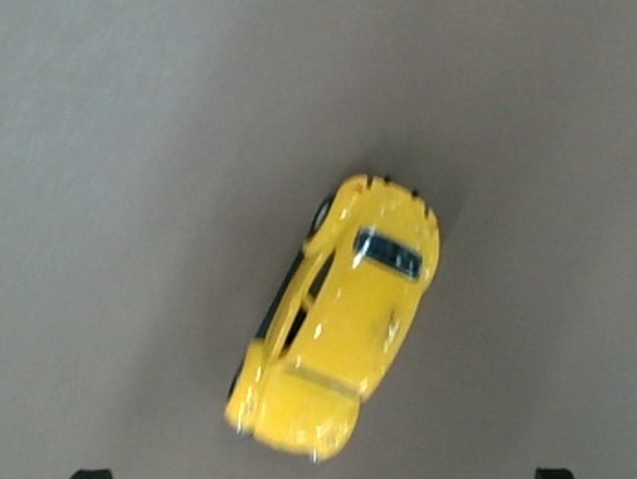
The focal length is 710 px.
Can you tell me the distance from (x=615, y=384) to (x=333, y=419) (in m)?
0.128

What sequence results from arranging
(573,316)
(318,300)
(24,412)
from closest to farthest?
(318,300) → (24,412) → (573,316)

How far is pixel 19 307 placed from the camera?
256mm

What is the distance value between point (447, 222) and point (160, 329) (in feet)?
0.370

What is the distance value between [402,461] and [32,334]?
0.490 feet

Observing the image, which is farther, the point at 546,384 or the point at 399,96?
the point at 546,384

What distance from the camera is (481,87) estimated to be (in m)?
0.258

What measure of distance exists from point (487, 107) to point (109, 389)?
17.4 cm

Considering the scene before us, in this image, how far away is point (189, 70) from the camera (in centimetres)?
24.4

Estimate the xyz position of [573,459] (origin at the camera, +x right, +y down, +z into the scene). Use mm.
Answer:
(109, 94, 300)

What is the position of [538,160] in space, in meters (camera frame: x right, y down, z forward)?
(0.085, -0.030, 0.268)

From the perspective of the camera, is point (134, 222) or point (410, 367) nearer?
point (134, 222)

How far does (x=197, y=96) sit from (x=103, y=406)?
0.388ft

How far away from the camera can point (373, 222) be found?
0.237 m

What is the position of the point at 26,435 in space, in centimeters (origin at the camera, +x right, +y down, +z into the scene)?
(-10.5, 7.1, 26.7)

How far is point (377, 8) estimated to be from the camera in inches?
9.72

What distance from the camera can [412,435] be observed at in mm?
288

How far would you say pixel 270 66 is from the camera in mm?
247

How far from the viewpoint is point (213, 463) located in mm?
279

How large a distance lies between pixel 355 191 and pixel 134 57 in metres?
0.087

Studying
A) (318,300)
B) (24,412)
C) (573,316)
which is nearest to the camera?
(318,300)

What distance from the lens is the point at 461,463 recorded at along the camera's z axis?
0.293 m

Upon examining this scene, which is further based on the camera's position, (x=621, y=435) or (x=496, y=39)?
(x=621, y=435)
